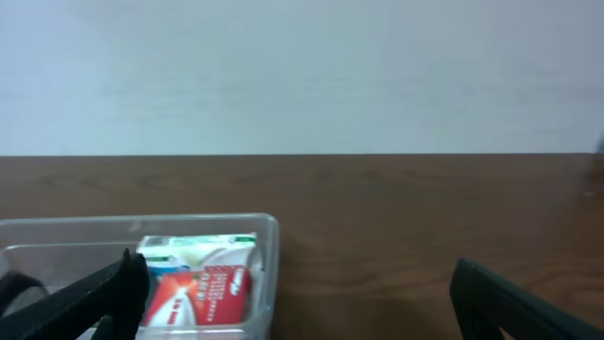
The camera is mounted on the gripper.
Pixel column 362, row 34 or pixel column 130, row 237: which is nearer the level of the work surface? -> pixel column 130, row 237
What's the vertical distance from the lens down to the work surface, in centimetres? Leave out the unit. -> 29.8
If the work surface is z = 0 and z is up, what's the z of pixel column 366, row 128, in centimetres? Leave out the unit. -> 5.6
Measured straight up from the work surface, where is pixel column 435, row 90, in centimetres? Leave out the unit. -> 12.9
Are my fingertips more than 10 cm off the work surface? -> Yes
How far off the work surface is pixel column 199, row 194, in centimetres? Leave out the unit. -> 0.0
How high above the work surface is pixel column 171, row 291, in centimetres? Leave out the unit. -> 6.7
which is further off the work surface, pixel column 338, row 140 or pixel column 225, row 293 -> pixel column 225, row 293
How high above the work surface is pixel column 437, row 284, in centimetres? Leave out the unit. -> 0.0
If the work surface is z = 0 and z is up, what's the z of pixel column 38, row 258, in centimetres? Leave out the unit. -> 4.1
